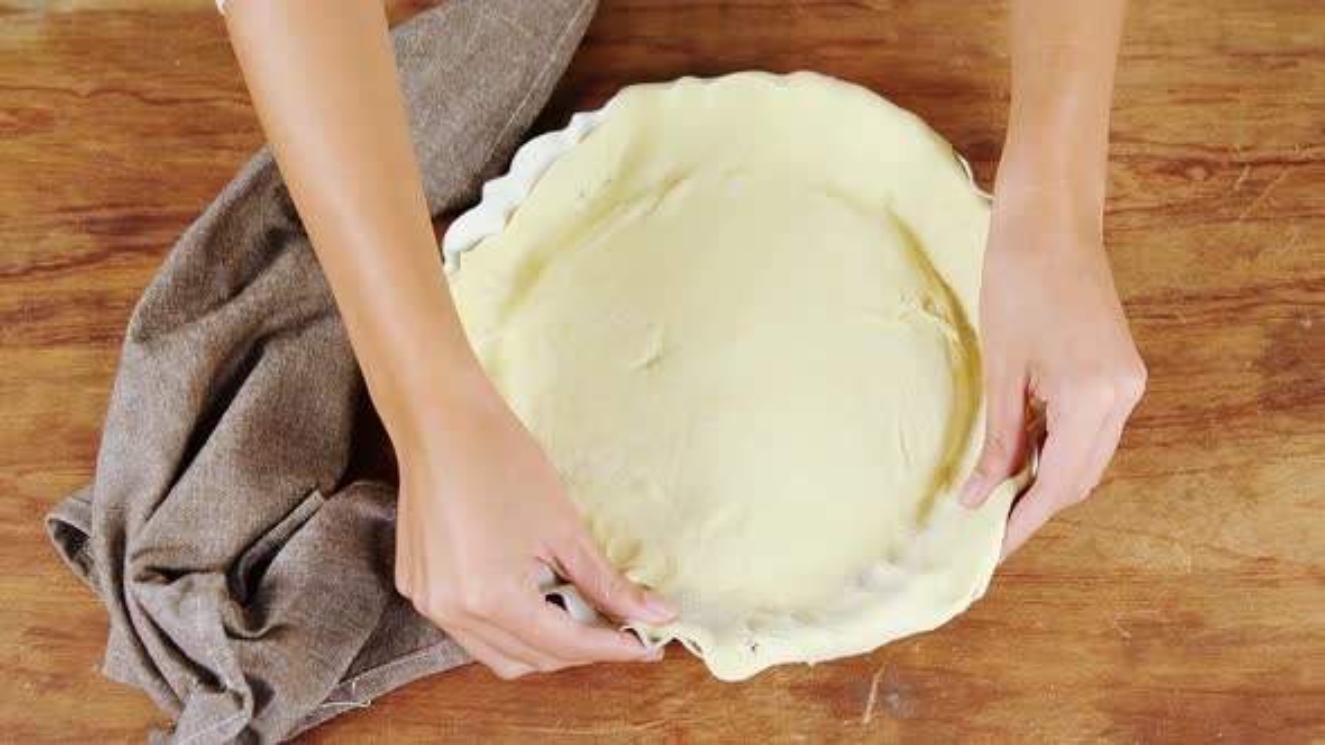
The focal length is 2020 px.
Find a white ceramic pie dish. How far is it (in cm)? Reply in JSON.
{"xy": [497, 223], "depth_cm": 97.0}
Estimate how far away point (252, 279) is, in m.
1.005
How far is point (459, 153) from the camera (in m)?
1.015
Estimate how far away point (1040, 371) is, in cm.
87.2
